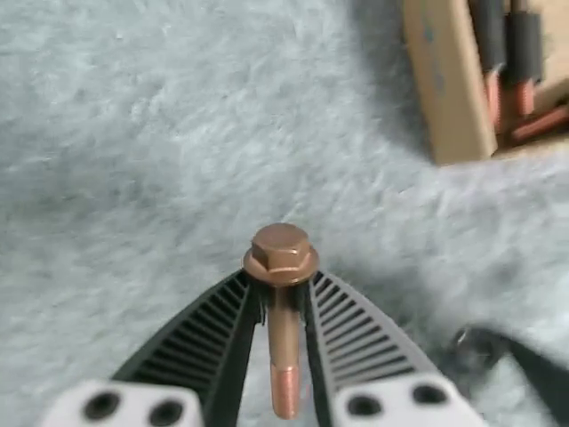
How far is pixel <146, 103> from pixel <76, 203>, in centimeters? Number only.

6.4

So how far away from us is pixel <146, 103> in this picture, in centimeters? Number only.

21.5

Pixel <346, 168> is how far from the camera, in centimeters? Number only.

21.6

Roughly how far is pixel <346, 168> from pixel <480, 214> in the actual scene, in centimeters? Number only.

7.6

